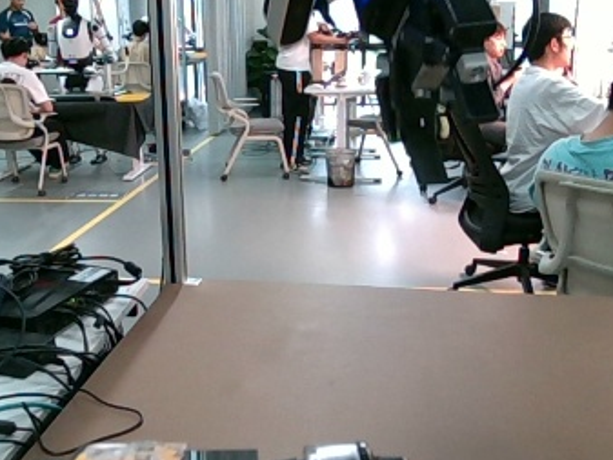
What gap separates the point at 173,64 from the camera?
1.29m

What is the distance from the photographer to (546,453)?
88.1 centimetres

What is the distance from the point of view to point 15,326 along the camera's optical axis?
1.11m

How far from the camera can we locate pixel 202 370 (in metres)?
1.10

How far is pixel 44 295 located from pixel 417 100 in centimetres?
90.7

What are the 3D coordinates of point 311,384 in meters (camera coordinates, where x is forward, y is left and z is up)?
(1.054, -0.007, -0.230)

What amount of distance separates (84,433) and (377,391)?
412 mm

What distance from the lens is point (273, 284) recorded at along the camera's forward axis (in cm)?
147.9

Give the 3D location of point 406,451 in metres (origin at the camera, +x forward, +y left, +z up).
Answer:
(0.884, -0.123, -0.275)

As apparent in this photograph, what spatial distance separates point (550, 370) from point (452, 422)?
0.787 feet

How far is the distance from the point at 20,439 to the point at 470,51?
74.5 cm

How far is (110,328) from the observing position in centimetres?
117.6

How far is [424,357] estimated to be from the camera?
1.15m

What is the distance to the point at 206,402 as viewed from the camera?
3.262 feet

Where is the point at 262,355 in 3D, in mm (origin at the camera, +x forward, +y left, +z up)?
(1151, 73, -204)

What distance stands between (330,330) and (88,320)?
41.9cm

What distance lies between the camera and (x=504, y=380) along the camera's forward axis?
106.7 centimetres

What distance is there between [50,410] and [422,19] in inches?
29.85
